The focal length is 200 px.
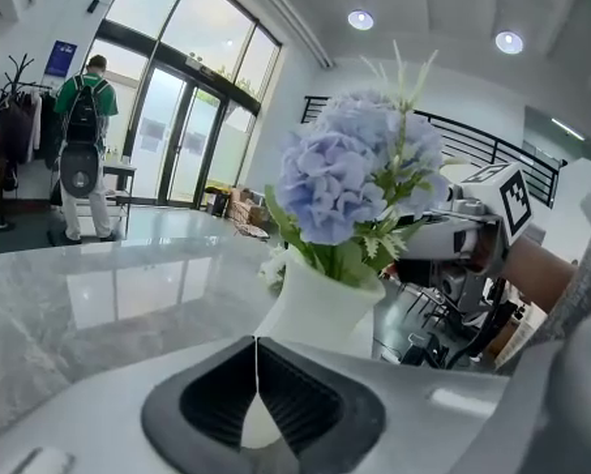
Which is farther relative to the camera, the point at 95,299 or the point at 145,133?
the point at 145,133

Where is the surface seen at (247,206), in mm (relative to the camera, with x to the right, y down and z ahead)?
(-937, -598, 3763)

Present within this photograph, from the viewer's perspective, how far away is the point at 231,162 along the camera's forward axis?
4.02 metres

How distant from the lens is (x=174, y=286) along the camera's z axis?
38.0 centimetres

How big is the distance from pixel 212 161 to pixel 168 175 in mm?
963

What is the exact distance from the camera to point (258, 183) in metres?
4.57

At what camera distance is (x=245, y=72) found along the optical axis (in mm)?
3329

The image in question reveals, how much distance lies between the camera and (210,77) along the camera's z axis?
2721 millimetres

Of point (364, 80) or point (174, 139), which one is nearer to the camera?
point (174, 139)

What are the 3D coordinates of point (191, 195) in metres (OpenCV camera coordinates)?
(-2.051, -0.856, 3.509)

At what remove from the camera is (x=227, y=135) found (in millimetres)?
3641

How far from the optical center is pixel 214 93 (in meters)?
2.97

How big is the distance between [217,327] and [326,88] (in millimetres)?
5965

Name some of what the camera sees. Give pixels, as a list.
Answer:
- white vase (321, 300)

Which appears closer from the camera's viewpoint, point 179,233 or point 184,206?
point 179,233

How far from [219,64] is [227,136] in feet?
4.68

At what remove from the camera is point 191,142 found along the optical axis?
307.1 cm

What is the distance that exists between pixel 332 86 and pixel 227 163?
11.255ft
